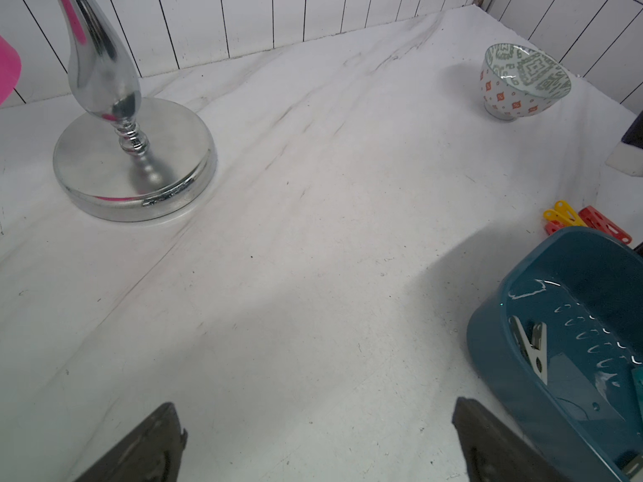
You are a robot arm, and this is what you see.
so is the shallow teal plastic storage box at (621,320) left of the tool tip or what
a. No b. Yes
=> a
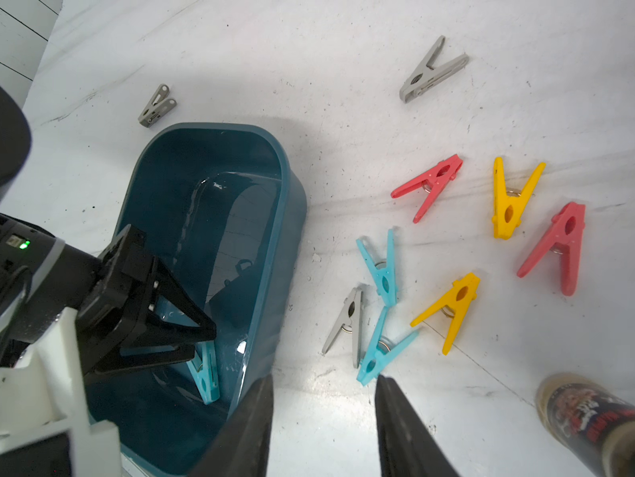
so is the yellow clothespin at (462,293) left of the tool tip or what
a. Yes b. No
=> b
